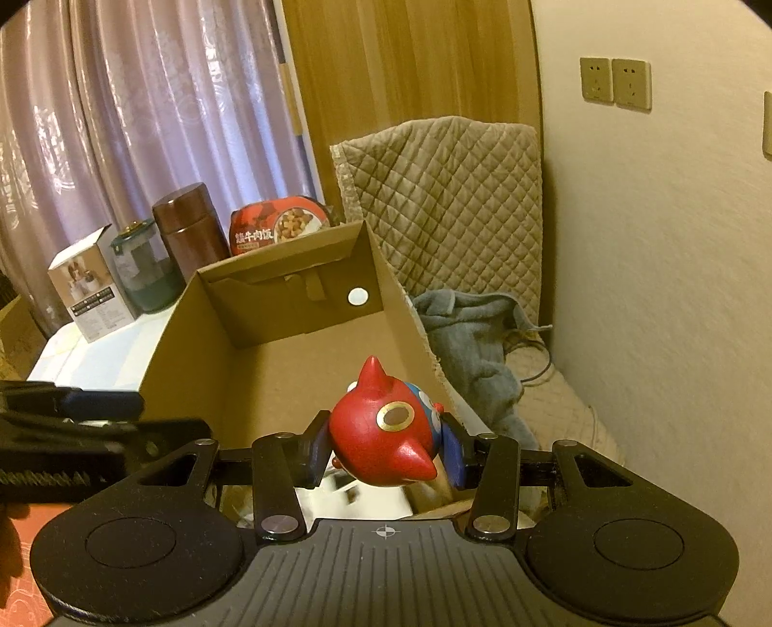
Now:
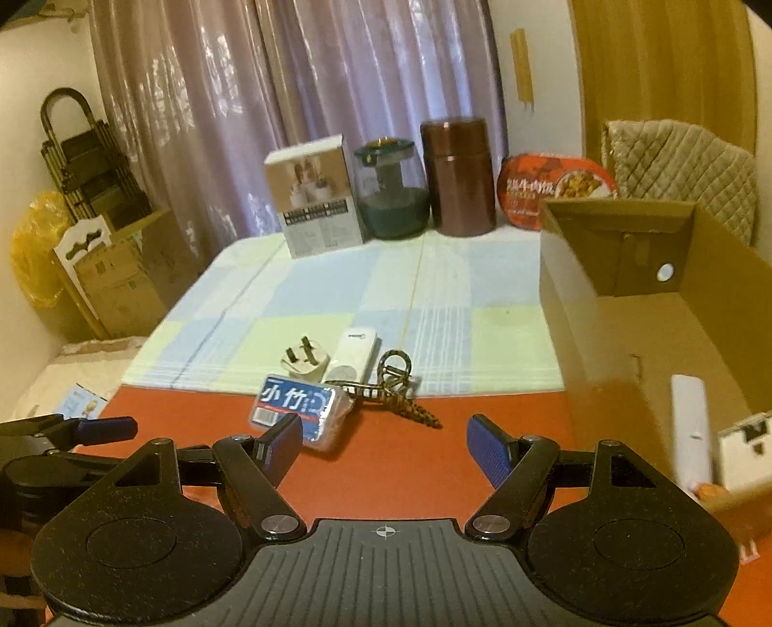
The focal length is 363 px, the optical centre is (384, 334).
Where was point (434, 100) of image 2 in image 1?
[235, 145]
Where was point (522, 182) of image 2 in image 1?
[247, 234]
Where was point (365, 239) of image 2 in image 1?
[135, 316]
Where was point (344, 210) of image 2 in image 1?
[111, 296]
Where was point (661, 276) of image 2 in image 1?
[356, 301]
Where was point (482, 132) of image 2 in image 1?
[201, 199]
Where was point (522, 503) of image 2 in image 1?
on the gripper
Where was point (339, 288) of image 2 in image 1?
[108, 368]
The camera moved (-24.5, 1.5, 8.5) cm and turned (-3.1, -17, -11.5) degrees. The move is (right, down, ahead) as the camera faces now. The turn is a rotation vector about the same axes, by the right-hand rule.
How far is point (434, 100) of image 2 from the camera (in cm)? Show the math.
Match in image 1: (235, 145)
Lens distortion: too large to triangulate
Depth ≈ 115.0 cm
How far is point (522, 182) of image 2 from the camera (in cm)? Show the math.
Match in image 1: (247, 234)
Lens distortion: too large to triangulate
Depth ≈ 52.5 cm
